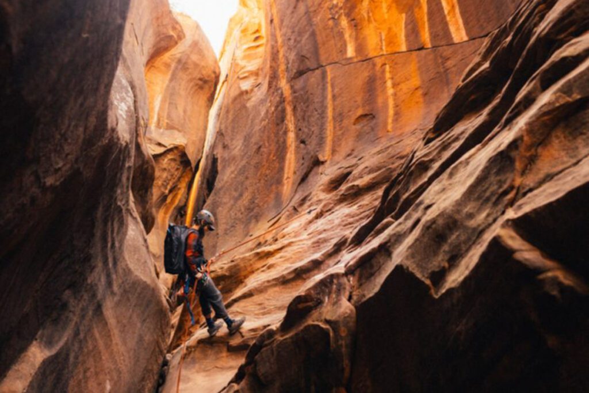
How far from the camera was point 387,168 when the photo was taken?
9.77 meters

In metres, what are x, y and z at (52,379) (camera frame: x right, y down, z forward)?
(-2.74, 2.07, 5.84)

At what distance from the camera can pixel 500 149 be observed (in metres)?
4.21

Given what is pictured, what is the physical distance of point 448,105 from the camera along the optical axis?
261 inches

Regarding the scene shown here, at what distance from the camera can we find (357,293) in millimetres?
5309

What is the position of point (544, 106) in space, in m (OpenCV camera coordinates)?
(1.95, -0.70, 4.02)

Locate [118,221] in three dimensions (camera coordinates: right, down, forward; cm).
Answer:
(-246, 35, 721)

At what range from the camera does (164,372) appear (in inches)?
349

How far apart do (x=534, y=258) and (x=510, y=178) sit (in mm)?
781

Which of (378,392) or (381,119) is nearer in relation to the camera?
(378,392)

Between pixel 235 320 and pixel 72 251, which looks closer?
pixel 72 251

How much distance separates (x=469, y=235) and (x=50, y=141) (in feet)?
11.7

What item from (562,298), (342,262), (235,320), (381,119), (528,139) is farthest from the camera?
(381,119)

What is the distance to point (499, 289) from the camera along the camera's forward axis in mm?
3691

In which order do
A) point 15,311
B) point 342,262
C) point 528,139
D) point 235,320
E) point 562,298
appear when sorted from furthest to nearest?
point 235,320 → point 342,262 → point 15,311 → point 528,139 → point 562,298

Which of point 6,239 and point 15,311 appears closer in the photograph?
point 6,239

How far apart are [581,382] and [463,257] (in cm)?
120

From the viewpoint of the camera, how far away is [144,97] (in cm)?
1054

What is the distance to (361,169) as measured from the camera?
10.5 meters

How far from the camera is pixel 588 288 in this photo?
3264 mm

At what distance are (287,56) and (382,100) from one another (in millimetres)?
4725

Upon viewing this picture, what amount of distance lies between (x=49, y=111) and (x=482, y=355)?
384 cm

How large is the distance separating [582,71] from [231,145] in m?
14.5
